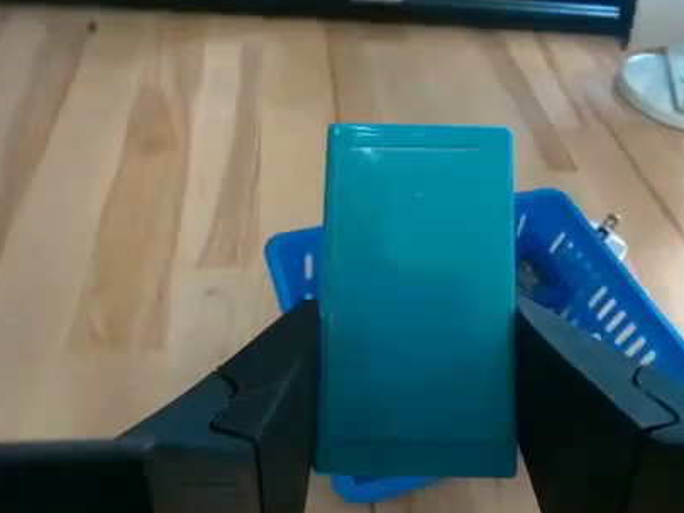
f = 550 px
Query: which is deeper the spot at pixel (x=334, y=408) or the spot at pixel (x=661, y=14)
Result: The spot at pixel (x=661, y=14)
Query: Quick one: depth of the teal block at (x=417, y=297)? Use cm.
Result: 9.7 centimetres
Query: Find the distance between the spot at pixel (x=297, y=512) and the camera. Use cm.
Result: 8.4 centimetres
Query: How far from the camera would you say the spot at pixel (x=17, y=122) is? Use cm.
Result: 35.7 centimetres
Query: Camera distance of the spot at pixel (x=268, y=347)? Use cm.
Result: 8.3 centimetres
